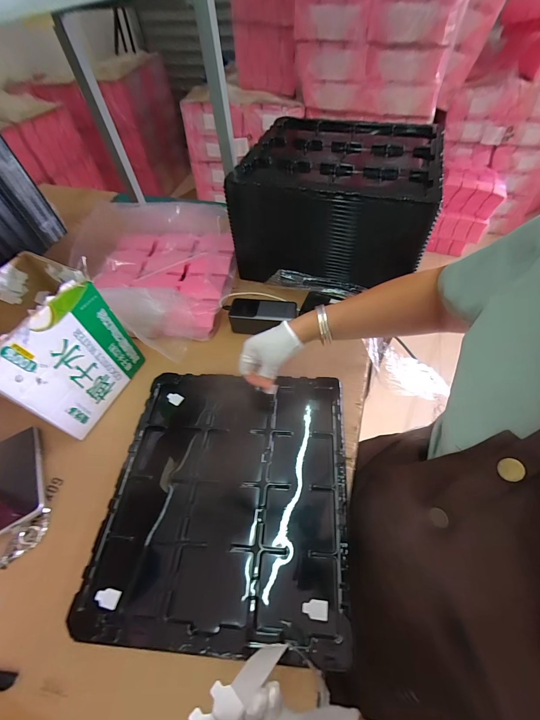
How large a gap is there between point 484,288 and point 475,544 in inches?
9.08

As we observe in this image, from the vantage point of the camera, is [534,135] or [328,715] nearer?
[328,715]

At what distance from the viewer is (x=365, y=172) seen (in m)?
0.569

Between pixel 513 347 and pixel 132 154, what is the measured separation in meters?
2.689

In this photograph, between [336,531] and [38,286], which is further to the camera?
[38,286]

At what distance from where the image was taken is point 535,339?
217 mm

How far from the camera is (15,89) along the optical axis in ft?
5.948

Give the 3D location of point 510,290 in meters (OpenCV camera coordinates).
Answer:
(0.205, -0.058, 0.251)

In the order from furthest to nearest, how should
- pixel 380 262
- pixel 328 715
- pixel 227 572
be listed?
pixel 380 262 > pixel 227 572 > pixel 328 715

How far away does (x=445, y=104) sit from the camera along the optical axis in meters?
1.770

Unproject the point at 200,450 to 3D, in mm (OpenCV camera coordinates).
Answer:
(-108, 144, 467)

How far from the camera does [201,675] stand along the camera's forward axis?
314mm

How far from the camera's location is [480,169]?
1.828 meters

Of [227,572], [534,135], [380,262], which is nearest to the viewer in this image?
[227,572]

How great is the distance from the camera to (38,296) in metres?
0.512

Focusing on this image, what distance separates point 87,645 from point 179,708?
0.132m

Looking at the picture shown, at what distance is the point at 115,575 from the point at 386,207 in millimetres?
663

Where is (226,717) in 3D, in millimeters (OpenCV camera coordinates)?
(-33, 274, 219)

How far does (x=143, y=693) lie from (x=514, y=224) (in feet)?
9.529

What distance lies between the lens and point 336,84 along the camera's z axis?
155.8 cm

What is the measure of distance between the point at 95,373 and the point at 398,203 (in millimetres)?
559

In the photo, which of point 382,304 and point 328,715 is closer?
point 328,715

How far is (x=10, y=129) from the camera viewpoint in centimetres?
143.9
